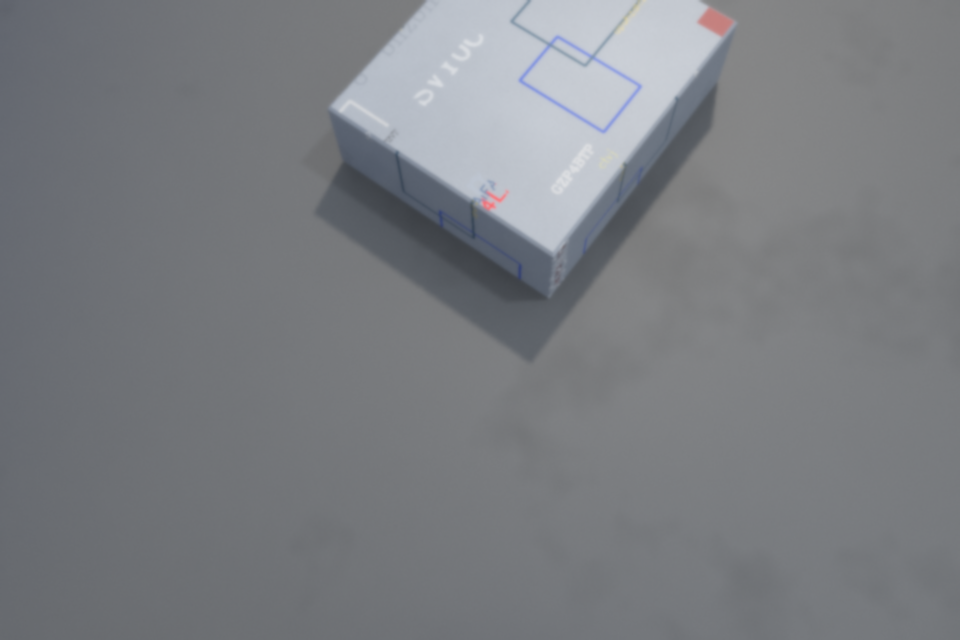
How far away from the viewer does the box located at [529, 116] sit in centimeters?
26.6cm

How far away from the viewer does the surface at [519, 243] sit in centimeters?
25.9cm

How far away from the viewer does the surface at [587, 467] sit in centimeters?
26.1cm

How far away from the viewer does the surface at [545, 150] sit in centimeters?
26.2cm

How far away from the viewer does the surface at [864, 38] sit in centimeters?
30.5cm

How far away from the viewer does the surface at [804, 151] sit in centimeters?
29.2cm

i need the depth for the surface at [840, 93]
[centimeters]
29.9cm

